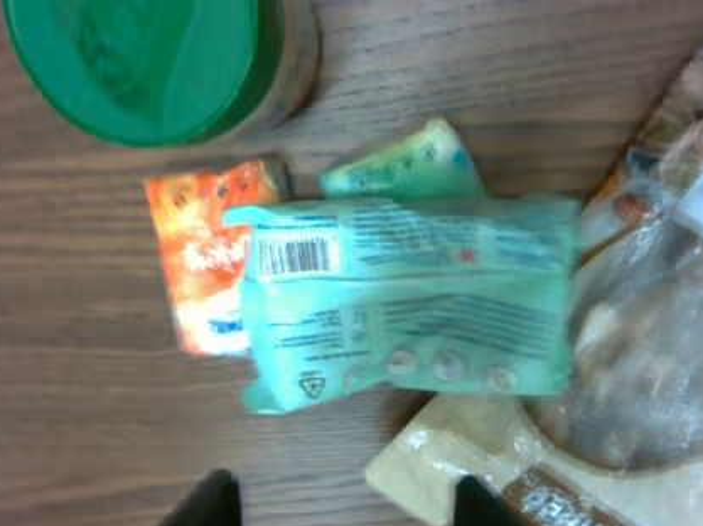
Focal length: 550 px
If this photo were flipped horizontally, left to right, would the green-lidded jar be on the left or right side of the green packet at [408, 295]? Right.
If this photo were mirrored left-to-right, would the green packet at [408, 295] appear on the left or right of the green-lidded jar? Left.
